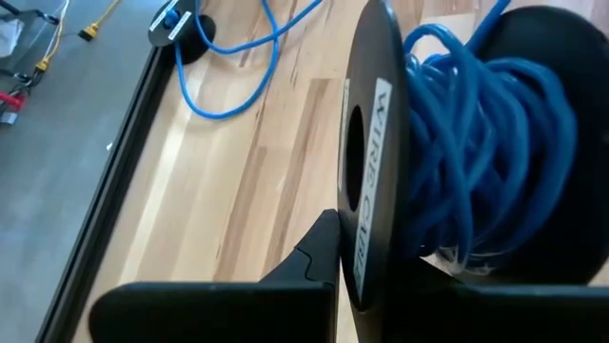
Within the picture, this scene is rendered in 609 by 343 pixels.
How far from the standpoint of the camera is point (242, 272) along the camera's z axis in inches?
9.70

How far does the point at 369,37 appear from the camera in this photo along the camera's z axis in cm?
7.8

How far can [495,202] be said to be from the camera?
0.075m

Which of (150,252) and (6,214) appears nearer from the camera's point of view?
(150,252)

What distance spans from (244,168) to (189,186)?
6.2cm

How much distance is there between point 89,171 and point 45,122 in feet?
2.687

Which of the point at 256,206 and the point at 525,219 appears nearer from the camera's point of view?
the point at 525,219

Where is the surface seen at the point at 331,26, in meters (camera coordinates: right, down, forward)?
(0.023, -0.142, 0.293)

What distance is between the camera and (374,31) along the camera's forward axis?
0.073 m

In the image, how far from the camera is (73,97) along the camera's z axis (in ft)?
7.141

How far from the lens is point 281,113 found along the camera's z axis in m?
0.283

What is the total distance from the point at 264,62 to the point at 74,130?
2.295 meters

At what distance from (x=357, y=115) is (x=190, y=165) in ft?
0.826

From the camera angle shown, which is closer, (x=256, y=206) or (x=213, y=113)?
(x=256, y=206)

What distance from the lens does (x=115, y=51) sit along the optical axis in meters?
2.165

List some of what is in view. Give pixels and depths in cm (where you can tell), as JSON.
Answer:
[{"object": "spool", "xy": [375, 151], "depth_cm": 6.6}, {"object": "blue cord", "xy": [485, 143]}]

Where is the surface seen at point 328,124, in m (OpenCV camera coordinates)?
(0.018, -0.043, 0.260)

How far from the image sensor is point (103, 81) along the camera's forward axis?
6.888 ft
